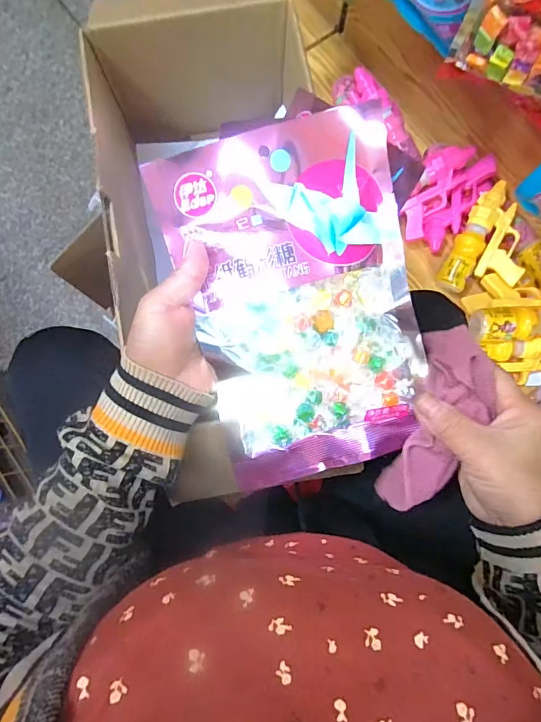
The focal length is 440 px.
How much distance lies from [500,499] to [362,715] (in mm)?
163

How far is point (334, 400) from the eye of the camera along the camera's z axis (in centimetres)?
32.1

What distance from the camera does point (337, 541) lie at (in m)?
0.28

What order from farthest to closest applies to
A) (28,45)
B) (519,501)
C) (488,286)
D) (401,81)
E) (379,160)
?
(28,45), (401,81), (488,286), (379,160), (519,501)

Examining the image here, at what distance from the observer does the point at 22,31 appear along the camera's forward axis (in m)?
1.00

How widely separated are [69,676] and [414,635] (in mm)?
147

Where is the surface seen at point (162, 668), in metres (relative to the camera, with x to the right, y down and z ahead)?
(-0.044, 0.126, 0.180)

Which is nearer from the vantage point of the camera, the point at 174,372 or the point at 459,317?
the point at 174,372

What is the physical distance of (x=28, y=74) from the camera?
3.282ft

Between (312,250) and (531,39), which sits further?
(531,39)

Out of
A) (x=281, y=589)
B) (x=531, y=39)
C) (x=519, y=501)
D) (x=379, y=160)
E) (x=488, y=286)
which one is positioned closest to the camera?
(x=281, y=589)

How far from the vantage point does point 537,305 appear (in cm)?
74.0

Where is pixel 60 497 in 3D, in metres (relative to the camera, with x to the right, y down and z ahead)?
(-0.138, 0.090, 0.289)

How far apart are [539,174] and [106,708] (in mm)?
591

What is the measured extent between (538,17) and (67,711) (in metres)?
0.64

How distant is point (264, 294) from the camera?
0.31m

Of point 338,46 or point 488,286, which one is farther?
point 338,46

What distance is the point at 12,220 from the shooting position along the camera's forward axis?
94.7cm

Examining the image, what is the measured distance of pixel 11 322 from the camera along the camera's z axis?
916mm

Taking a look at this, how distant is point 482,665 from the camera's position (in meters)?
0.18

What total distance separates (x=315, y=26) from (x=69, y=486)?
39.68 inches

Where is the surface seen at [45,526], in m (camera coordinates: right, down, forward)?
(-0.148, 0.109, 0.289)

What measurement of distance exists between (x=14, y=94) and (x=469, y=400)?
3.843ft
